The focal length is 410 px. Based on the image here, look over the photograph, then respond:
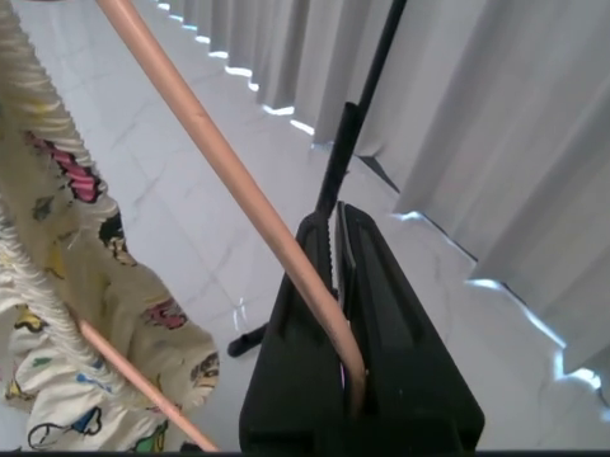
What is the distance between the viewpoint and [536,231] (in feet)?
4.493

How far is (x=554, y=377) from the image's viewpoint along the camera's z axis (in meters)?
1.317

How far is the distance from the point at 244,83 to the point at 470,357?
1728 millimetres

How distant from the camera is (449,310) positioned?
4.679 ft

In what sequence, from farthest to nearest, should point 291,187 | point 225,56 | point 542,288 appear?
point 225,56 > point 291,187 > point 542,288

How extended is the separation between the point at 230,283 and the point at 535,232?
102.4 centimetres

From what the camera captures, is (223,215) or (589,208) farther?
(223,215)

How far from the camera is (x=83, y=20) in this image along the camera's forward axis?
2372mm

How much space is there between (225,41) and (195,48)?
20.7 centimetres

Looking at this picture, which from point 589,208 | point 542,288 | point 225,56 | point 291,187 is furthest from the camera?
point 225,56

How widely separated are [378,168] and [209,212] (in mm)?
804

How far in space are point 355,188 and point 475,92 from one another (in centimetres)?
61.8

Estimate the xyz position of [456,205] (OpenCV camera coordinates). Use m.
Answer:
(0.585, -0.090, 1.594)

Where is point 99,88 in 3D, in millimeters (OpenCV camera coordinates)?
(-979, -670, 1931)

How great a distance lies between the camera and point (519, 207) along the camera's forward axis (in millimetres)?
1385

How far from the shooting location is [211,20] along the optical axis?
2284 mm

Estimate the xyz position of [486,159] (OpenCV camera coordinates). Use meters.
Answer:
(0.626, -0.239, 1.428)

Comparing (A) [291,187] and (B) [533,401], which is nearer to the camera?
(B) [533,401]

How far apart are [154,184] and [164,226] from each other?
8.81 inches

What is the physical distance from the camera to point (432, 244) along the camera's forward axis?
1.637 m

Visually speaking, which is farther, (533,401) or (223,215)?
(223,215)

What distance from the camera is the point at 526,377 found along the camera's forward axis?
1.298m

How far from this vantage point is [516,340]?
4.551 feet
